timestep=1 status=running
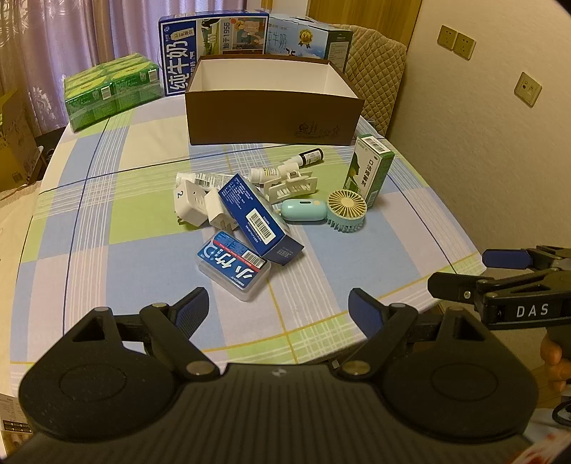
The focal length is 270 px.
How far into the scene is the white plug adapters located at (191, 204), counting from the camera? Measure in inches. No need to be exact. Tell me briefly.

Close to 14 in.

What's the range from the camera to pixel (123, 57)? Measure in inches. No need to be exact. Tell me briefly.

24 in or so.

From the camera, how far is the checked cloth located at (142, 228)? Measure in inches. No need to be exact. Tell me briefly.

Approximately 15 in.

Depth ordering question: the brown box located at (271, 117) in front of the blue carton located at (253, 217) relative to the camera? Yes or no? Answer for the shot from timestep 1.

no

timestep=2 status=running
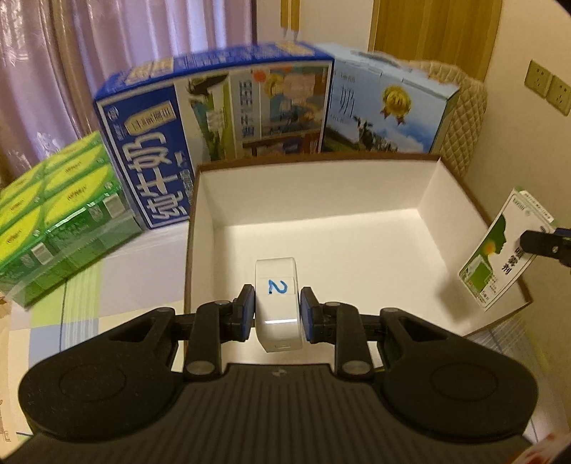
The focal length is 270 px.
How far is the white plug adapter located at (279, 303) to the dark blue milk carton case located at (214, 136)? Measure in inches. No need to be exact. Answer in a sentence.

That's roughly 10 in.

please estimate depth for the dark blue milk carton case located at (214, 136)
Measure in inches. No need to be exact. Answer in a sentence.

The depth is 12 in.

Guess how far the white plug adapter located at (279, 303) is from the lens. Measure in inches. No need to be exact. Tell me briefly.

5 in.

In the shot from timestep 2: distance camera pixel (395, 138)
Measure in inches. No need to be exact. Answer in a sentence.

It's about 15 in away.

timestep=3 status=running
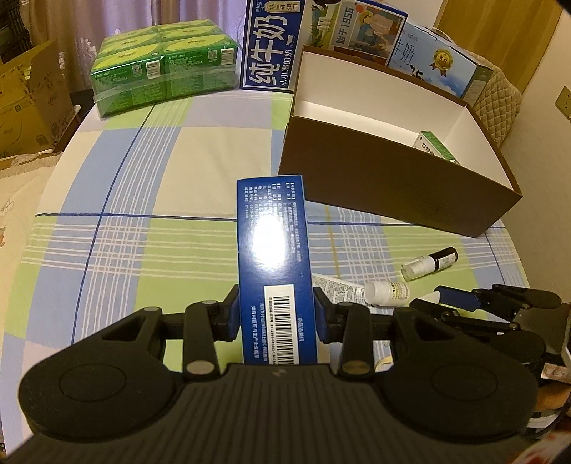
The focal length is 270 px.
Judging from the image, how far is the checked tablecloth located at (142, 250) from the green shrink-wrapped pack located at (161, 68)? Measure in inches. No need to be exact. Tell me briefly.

Looks like 12 in.

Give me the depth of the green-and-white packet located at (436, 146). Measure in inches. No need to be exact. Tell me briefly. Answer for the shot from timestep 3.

About 15 in from the camera.

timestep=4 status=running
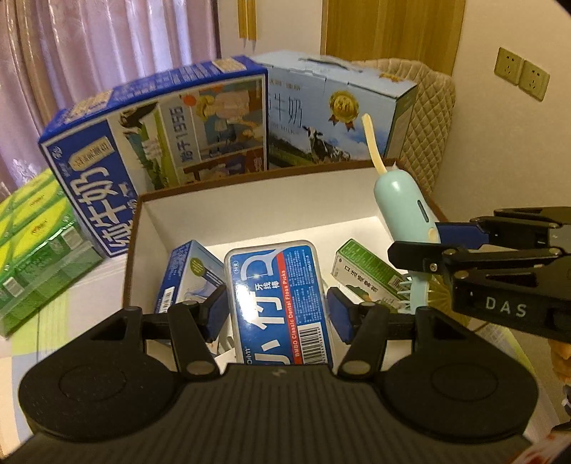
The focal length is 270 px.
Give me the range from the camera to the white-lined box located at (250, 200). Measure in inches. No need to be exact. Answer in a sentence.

The white-lined box located at (250, 200) sits about 13 in away.

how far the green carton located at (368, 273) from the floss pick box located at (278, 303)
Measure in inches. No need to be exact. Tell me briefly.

Just about 7 in.

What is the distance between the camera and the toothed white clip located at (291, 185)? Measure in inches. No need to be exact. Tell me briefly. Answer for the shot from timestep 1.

Roughly 16 in from the viewpoint.

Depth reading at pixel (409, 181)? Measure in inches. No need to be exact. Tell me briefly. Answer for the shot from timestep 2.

Around 14 in.

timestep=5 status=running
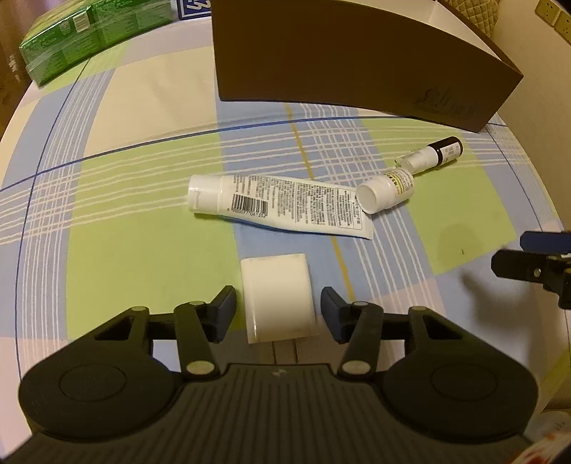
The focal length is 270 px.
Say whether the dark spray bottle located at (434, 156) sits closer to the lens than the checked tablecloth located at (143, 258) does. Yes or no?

no

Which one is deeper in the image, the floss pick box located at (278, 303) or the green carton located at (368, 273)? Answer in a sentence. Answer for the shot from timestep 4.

I think the green carton.

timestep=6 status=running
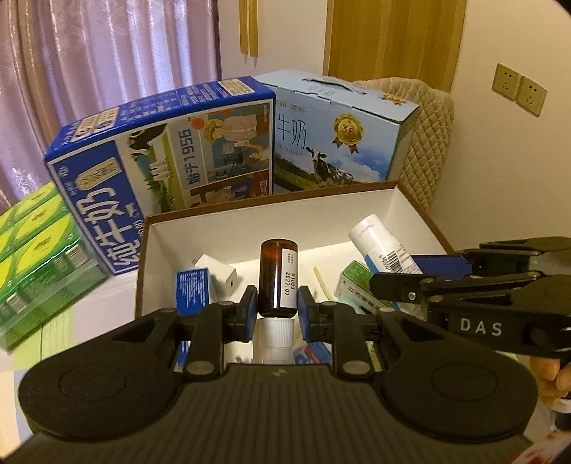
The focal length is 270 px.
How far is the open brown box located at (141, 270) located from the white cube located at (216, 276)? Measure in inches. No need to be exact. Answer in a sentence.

I'd say 4 in.

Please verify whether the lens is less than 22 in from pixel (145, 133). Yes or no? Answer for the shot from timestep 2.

yes

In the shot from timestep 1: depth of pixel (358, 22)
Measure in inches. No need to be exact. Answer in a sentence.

The camera is 29 in from pixel (358, 22).

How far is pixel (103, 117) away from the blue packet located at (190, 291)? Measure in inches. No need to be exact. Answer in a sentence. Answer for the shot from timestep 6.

It comes to 9 in.

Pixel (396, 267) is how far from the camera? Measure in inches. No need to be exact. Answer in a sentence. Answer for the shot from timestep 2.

The depth is 14 in.

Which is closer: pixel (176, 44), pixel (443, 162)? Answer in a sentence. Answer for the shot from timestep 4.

Pixel (443, 162) sits closer.

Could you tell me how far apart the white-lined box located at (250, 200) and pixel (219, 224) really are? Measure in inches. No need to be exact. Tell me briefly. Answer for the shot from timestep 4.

Estimated: 2 in.

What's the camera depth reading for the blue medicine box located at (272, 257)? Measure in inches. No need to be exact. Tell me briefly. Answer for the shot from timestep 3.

Around 5 in.

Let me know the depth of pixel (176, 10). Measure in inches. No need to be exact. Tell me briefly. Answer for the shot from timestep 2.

Around 30 in.

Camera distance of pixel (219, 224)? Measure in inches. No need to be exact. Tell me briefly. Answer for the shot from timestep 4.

Roughly 14 in.

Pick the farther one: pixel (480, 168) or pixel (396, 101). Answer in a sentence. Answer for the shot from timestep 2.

Pixel (480, 168) is more distant.

